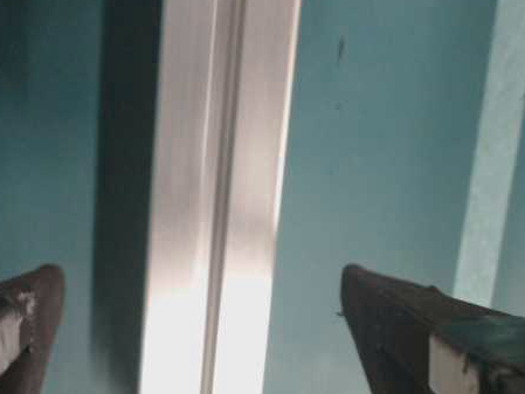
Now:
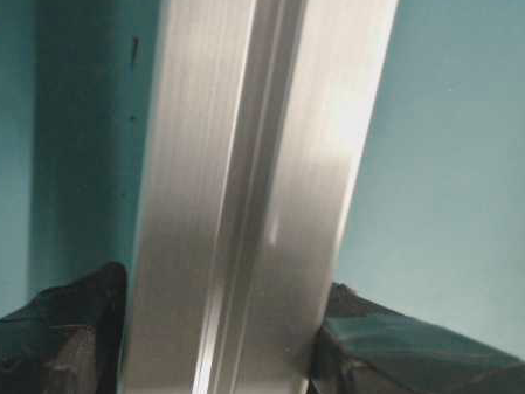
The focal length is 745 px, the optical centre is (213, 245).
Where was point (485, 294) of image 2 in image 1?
out of view
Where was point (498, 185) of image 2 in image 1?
out of view
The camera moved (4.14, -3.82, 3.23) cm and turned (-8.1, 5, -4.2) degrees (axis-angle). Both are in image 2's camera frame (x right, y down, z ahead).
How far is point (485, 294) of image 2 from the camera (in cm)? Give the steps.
Match in image 1: out of view, so can't triangulate
Estimated depth ≈ 20.1 cm
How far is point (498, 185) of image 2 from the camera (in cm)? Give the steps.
Match in image 1: out of view, so can't triangulate
Estimated depth ≈ 19.0 cm
